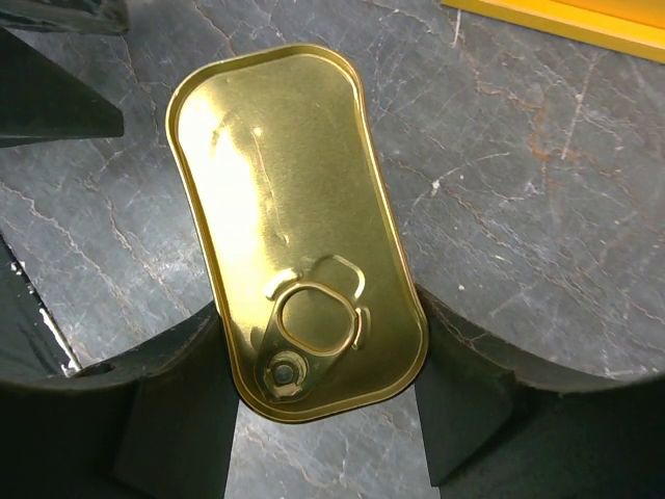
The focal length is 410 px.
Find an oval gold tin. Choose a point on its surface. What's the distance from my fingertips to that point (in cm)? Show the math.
Where the fingertips would meet: at (327, 296), depth ≈ 14.9 cm
Oval gold tin: at (319, 309), depth ≈ 11.1 cm
Forward = object depth - fingertip depth = 11.1 - 14.9 = -3.8 cm
Right of the fingertips ≈ -0.2 cm
Down from the fingertips ≈ -0.1 cm
Distance = √(forward² + right² + down²) = √((-3.8)² + (-0.2)² + (-0.1)²) = 3.8 cm
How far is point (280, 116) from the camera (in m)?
0.116
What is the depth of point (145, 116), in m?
0.242
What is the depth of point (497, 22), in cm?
23.0
